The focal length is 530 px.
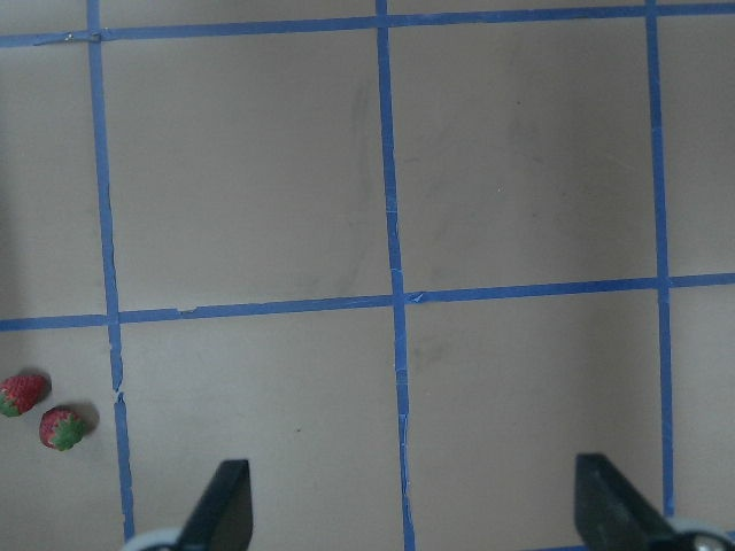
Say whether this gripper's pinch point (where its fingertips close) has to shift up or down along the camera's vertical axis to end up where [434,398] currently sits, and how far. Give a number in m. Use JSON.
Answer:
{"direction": "down", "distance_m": 0.048}

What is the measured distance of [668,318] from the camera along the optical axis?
1.539 ft

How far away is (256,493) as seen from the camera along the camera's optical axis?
0.462m

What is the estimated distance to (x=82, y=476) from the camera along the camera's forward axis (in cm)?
45.5

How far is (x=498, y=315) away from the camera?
0.464 m

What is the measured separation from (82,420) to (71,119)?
25.3 centimetres

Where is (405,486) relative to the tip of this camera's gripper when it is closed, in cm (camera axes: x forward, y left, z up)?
(30.6, -2.0, -12.5)

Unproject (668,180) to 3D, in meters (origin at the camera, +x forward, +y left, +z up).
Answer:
(0.464, -0.261, 0.084)

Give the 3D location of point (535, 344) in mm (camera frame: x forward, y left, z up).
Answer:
(466, -146, -59)

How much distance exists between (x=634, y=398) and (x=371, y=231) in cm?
27.6

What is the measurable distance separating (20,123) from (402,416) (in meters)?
0.405

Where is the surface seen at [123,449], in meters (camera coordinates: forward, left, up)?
(0.455, 0.210, -0.147)

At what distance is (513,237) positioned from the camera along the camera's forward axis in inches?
18.15

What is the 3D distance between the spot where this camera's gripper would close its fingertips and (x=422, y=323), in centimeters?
30.3

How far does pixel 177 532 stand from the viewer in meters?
0.460

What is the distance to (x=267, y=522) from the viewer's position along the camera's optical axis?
463mm

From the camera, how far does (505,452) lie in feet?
1.538

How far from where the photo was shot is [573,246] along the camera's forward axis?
46.3 centimetres

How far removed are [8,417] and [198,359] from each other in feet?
0.523

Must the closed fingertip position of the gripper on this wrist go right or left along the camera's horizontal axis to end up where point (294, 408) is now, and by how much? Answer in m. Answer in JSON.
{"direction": "left", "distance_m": 0.076}

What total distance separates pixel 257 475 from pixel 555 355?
27.9 centimetres

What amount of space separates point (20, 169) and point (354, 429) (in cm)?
35.7
